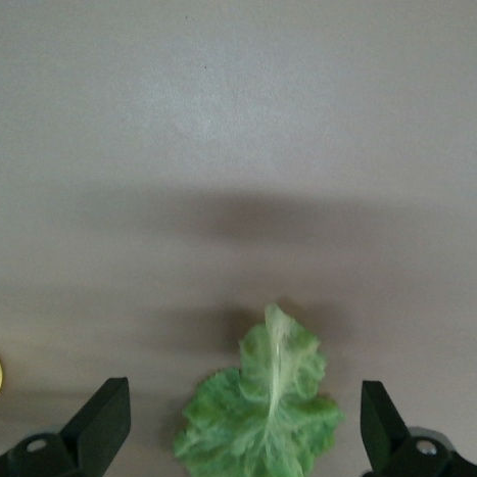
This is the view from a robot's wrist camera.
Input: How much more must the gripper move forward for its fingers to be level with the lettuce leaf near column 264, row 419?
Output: Roughly 0.110 m ahead of the tips.
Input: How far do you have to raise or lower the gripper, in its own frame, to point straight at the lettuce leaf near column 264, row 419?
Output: The gripper should go 0.077 m down.
